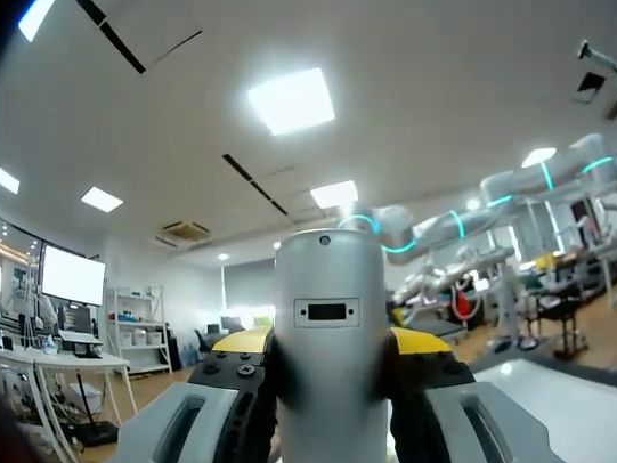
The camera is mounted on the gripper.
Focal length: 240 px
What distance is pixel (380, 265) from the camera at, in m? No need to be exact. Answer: 0.10m from the camera.
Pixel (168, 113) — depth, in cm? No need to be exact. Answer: Maybe 167cm.
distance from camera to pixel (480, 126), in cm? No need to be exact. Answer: Maybe 212cm.
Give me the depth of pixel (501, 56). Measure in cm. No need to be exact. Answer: I'd estimate 117cm.
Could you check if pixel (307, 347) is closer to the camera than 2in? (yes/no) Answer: no
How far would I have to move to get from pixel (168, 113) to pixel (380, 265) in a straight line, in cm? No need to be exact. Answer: Best guess: 228cm.
